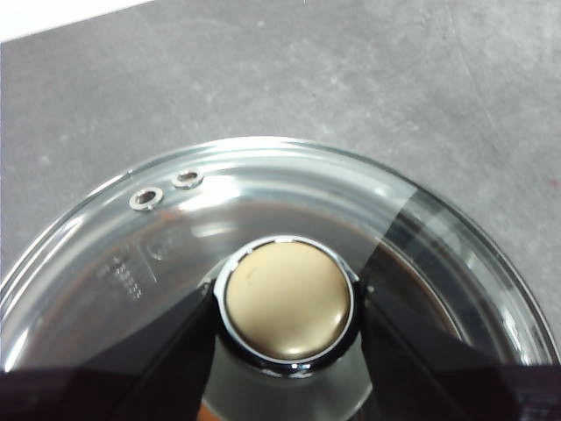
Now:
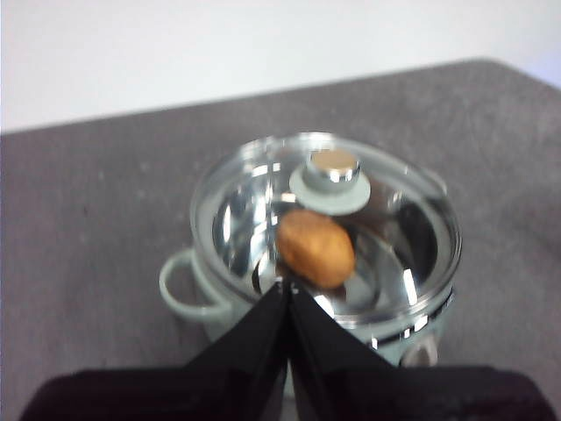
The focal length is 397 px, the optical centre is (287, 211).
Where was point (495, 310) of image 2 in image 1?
hidden
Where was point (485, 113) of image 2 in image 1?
[472, 10]
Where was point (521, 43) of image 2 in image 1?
out of view
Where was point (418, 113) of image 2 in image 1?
[383, 18]
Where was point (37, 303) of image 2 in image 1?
out of view
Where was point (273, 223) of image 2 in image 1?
hidden
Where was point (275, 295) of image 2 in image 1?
on the gripper
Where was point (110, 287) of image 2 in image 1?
out of view
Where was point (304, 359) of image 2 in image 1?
on the gripper
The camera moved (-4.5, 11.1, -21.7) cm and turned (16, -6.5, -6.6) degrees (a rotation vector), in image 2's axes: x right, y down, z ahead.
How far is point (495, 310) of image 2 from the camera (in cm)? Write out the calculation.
In image 1: hidden, so can't triangulate
Estimated depth: about 45.5 cm
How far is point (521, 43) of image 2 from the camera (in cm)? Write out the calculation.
In image 1: out of view, so can't triangulate
Estimated depth: about 105.6 cm
